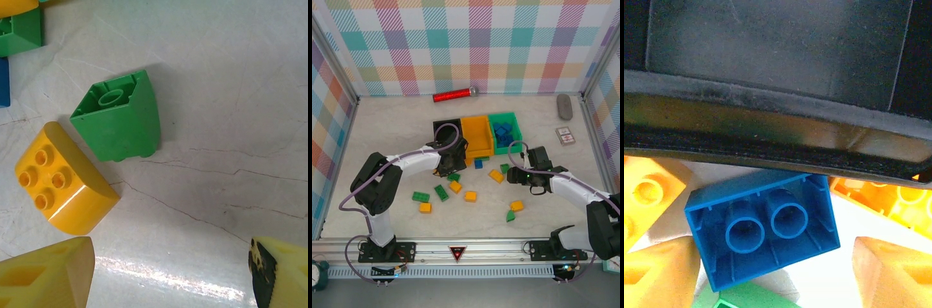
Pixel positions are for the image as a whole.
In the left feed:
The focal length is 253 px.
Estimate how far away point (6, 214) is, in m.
0.170
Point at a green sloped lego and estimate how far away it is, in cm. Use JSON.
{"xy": [118, 125], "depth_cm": 11.0}
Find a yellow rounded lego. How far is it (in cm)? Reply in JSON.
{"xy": [64, 186], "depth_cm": 12.5}
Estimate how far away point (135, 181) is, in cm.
13.7
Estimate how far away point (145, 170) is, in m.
0.135
